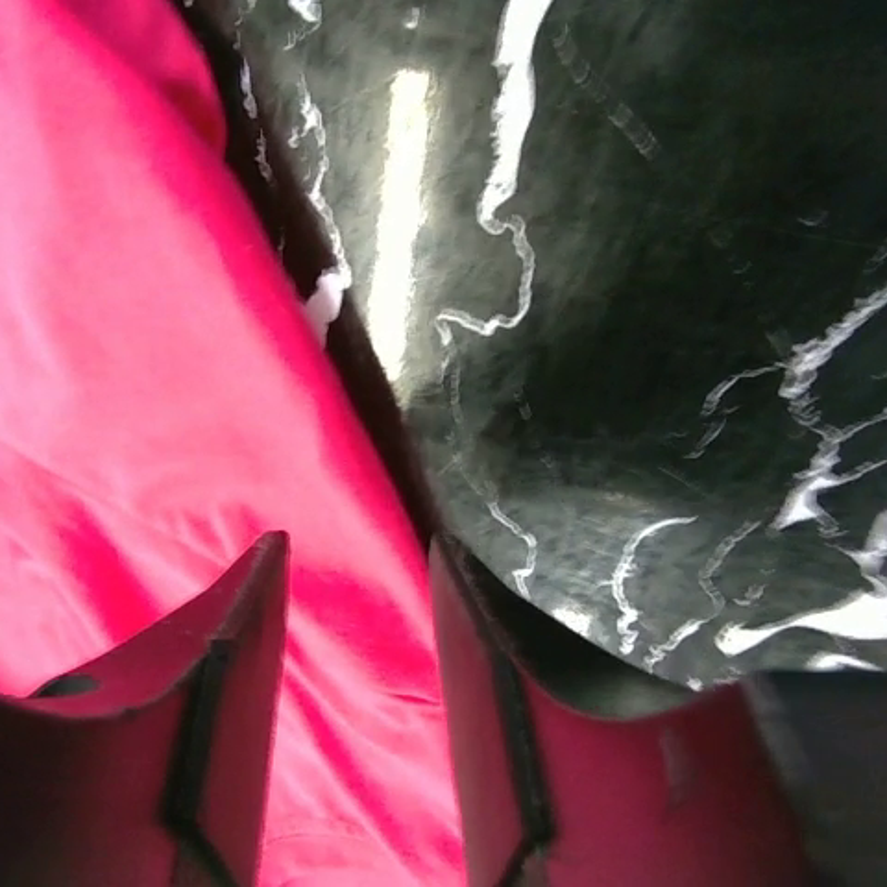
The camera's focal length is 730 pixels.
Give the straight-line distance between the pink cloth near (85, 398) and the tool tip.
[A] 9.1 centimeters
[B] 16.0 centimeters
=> A
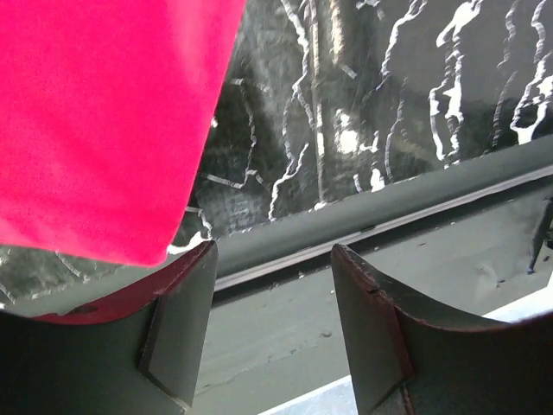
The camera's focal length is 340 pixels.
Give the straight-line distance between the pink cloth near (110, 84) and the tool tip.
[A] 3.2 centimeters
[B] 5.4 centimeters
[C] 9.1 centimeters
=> C
